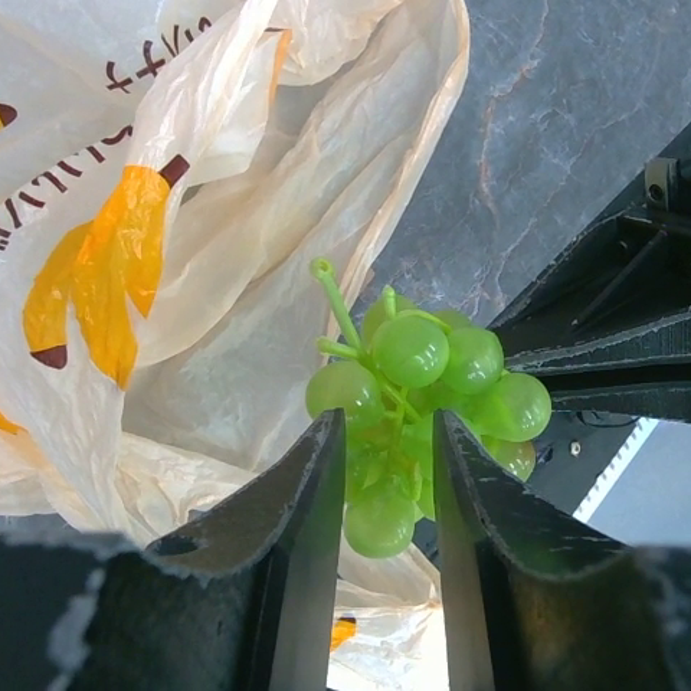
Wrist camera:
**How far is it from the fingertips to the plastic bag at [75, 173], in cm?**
Roughly 10.1 centimeters

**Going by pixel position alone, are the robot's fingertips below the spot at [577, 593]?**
No

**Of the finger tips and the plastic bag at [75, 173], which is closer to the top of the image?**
The plastic bag at [75, 173]

